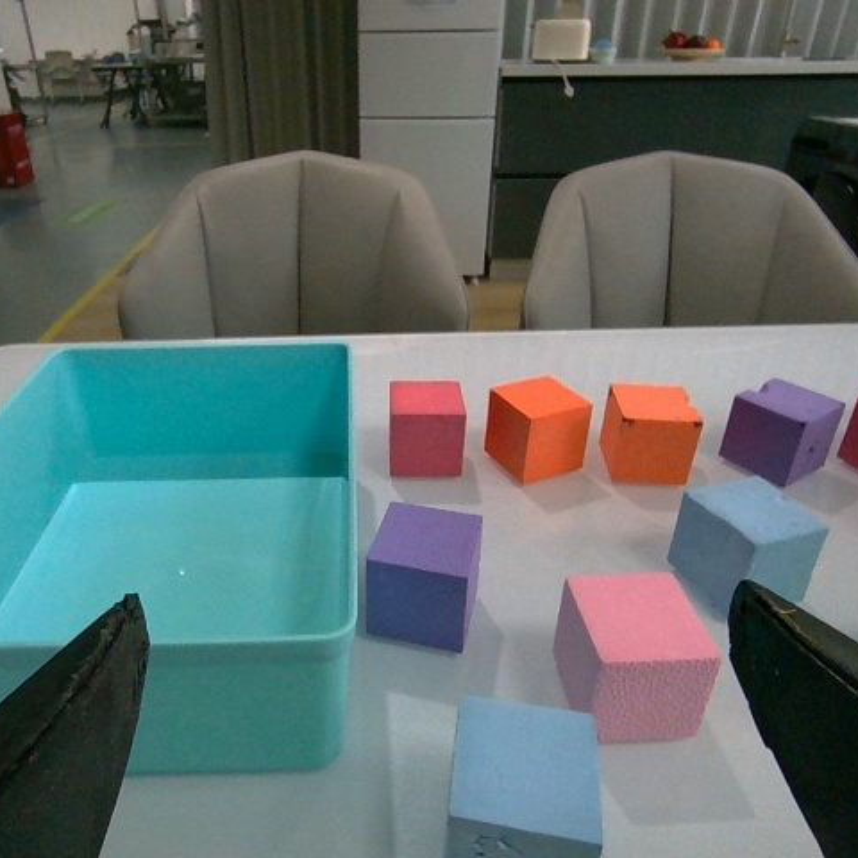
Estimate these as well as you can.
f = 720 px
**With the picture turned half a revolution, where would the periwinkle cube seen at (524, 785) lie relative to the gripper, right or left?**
left

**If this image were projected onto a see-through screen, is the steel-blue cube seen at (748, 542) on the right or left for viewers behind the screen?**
left

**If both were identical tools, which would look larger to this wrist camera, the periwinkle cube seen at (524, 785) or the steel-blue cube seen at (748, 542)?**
the periwinkle cube

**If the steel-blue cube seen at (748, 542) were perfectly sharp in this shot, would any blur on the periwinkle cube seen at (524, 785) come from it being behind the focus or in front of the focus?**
in front of the focus

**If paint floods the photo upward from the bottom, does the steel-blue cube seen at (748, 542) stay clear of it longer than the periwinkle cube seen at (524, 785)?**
yes

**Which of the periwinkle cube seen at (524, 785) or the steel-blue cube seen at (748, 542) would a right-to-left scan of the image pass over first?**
the steel-blue cube

